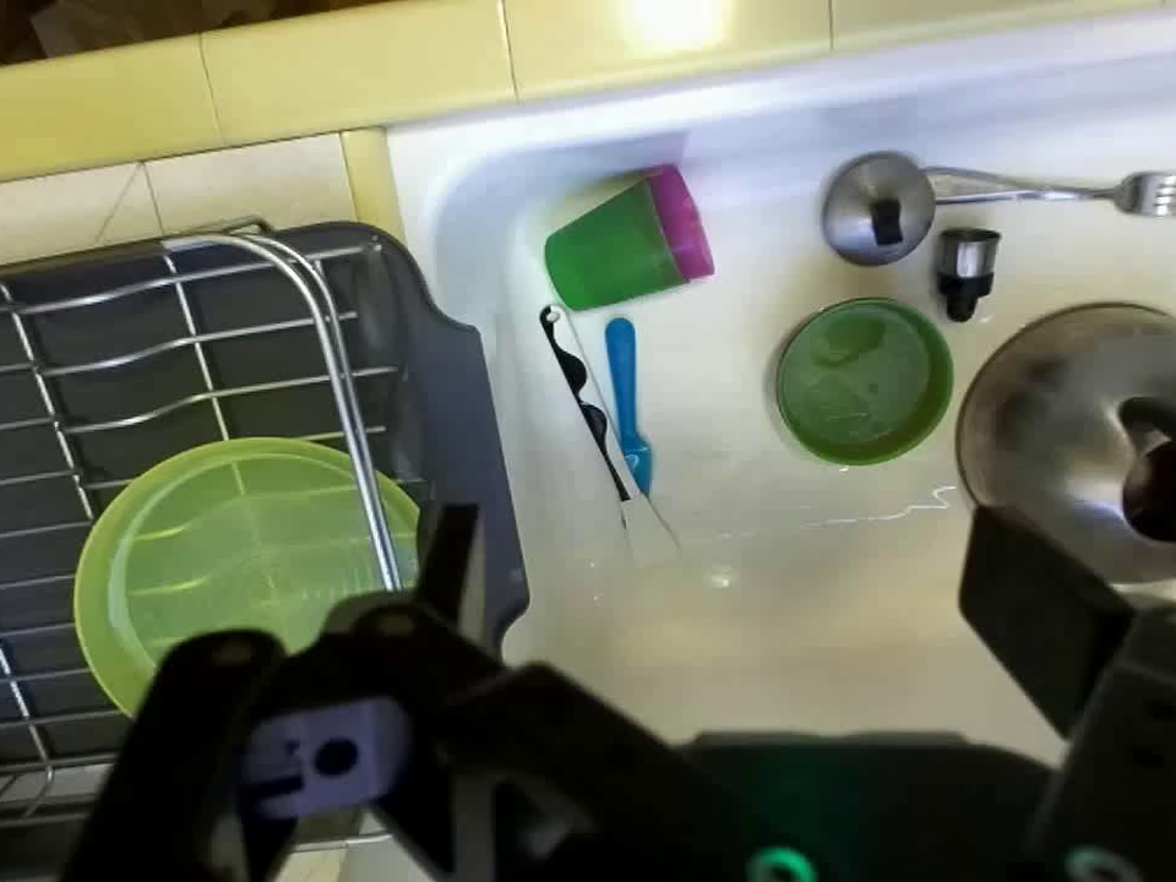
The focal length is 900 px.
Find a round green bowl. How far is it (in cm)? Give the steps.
Location: (864, 381)
Endpoints: (776, 382), (952, 382)
Size in the image = 952 - 776 = 176 px
True size ~ 12.8 cm
Distance = focal length * true size / size in the image = 900 * 12.8 / 176 = 65.5 cm
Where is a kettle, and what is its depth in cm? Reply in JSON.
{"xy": [1125, 430], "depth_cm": 58.0}
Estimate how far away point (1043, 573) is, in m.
0.134
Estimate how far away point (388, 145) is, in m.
0.540
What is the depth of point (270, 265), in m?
0.502
